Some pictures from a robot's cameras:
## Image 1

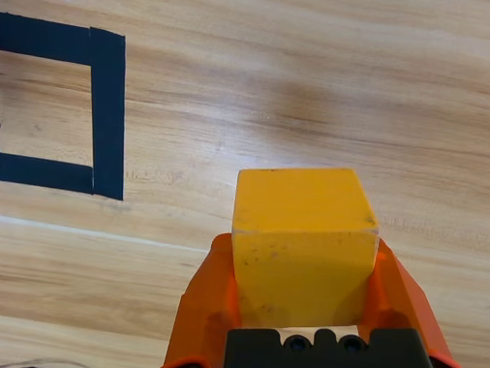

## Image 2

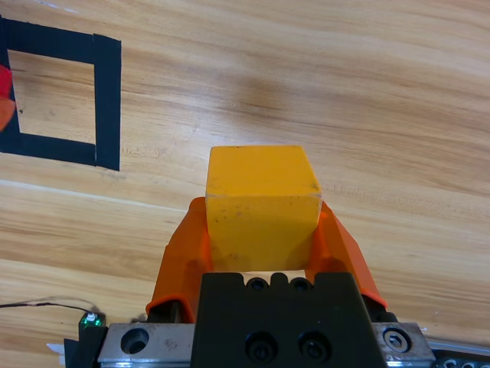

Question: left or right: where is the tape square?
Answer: left

